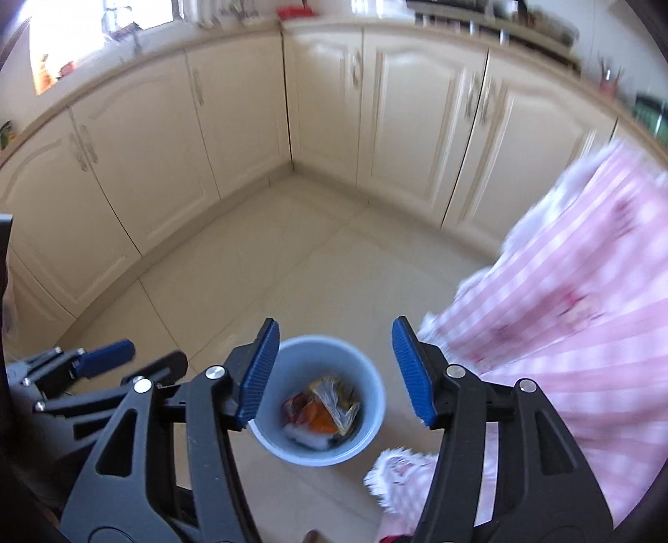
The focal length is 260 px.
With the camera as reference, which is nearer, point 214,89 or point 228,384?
point 228,384

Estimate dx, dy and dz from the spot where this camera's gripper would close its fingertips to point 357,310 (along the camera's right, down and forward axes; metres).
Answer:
(0.068, 0.130, 0.673)

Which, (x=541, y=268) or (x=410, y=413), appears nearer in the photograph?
(x=541, y=268)

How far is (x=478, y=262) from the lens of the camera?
2.905 feet

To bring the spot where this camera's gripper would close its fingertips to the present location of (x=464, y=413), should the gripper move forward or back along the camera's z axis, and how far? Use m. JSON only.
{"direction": "back", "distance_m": 0.077}

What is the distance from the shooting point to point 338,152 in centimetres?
103.1

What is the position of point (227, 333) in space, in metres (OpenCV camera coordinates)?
(-0.339, 0.239, 0.736)

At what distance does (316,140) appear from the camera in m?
1.07

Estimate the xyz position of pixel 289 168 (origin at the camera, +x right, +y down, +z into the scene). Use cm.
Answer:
(-24.2, -47.5, 129.9)

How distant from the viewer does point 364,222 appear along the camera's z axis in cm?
107.2

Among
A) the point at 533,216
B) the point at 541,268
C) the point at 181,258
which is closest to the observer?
the point at 541,268

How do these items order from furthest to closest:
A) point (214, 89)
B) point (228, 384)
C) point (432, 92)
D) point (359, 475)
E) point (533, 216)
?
point (214, 89), point (432, 92), point (359, 475), point (533, 216), point (228, 384)

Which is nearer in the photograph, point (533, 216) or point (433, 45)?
point (533, 216)

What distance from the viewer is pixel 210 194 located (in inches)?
38.84

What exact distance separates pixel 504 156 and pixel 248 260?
0.94m

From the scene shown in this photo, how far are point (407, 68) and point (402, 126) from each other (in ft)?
0.69

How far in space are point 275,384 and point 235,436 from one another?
230 mm

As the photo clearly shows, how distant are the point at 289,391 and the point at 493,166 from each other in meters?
0.85

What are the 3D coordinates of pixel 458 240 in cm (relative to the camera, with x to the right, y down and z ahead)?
(46.3, -6.6, 89.8)

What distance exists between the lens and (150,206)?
0.78 metres

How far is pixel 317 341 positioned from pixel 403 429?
1.235ft

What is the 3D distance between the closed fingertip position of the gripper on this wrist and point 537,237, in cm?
16.4

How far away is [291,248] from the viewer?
0.97 metres

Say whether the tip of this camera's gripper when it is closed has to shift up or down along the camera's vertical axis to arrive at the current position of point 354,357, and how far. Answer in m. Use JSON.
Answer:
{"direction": "down", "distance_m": 0.149}

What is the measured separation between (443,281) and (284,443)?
2.392 ft

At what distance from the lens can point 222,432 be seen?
0.163ft

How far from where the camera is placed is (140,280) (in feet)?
2.81
